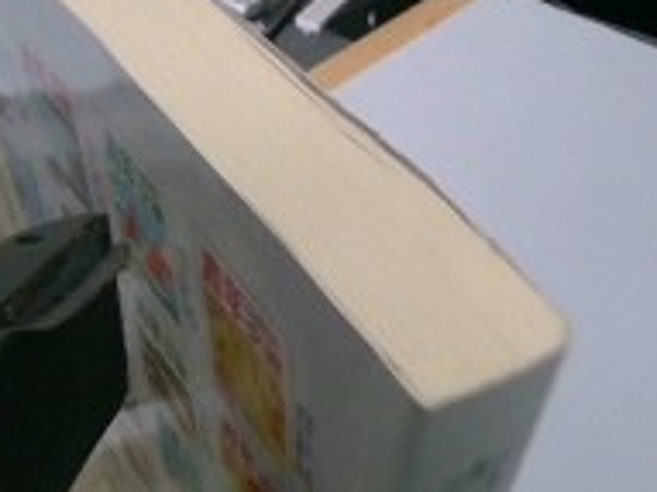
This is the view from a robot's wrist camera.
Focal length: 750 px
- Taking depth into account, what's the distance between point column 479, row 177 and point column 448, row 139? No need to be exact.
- about 41 mm
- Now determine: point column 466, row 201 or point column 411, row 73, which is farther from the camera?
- point column 411, row 73
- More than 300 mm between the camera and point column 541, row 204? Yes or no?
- yes
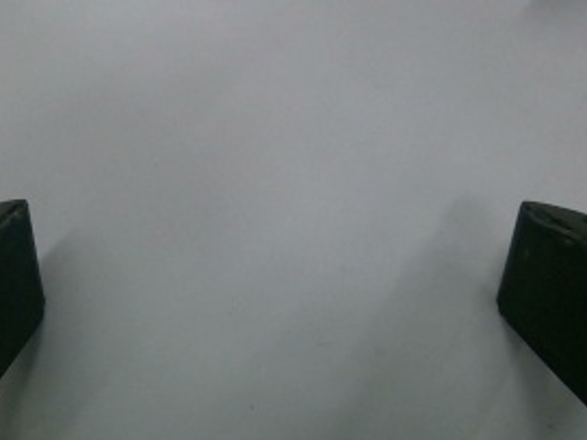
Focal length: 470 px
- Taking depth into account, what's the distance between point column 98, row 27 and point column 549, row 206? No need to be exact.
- about 111 mm
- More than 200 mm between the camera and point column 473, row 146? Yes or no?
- no
